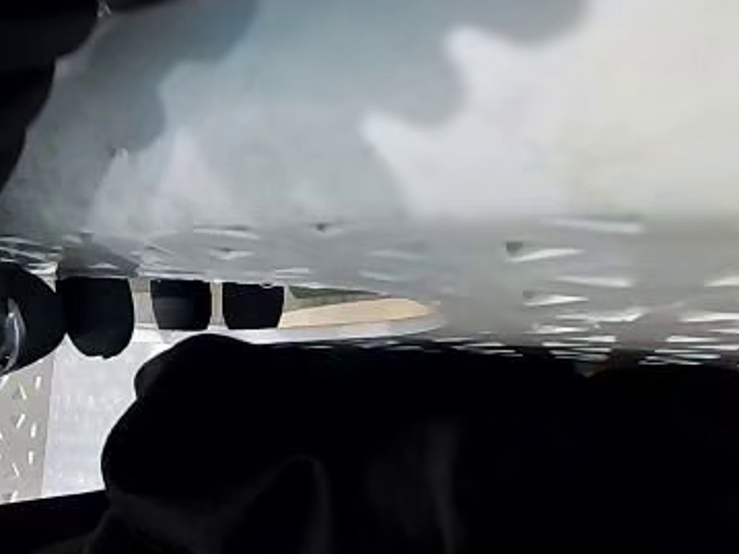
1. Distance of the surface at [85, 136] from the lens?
Approx. 6.6 centimetres.
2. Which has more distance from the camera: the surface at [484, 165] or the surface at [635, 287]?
The surface at [635, 287].
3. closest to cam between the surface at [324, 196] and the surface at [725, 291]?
The surface at [324, 196].
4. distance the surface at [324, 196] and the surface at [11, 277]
Approx. 6.2 centimetres.
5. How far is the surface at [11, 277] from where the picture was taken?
Approx. 9.2 centimetres.
